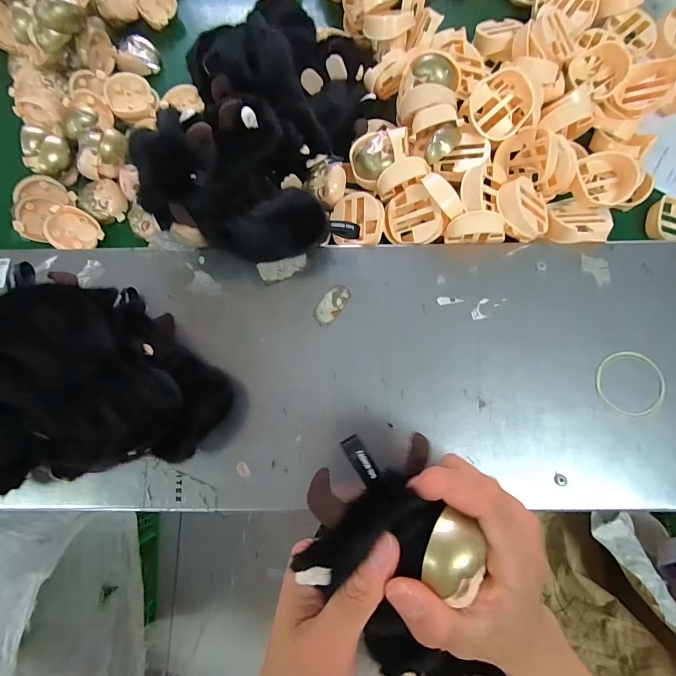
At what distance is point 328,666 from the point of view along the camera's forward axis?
0.556ft

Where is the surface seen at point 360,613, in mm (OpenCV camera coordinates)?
(11, 131, 172)

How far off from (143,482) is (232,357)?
0.416 ft

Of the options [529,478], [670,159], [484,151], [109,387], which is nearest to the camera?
[109,387]

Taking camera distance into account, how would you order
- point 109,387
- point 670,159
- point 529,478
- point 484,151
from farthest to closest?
point 670,159, point 484,151, point 529,478, point 109,387

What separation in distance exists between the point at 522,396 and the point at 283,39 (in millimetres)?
419

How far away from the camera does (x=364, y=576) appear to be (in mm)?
177

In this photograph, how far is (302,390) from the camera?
321mm

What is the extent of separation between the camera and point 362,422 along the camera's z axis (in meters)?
0.313

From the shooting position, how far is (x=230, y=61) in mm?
350

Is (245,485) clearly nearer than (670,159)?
Yes

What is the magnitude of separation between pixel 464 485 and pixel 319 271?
0.230 meters

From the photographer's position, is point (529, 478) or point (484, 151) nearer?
point (529, 478)

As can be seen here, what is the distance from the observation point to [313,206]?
31.9 cm

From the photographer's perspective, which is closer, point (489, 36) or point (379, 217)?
point (379, 217)

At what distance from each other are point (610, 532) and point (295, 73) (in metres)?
0.774

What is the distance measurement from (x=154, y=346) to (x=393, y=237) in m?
0.240

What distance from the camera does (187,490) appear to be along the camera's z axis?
304 mm

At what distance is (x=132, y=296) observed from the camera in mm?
344

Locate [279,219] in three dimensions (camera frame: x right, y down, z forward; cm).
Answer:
(-5.1, -10.3, 31.4)

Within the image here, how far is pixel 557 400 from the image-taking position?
1.032 feet

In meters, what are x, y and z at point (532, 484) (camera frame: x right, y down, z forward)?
(0.159, 0.120, 0.297)

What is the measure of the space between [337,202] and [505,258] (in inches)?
6.87
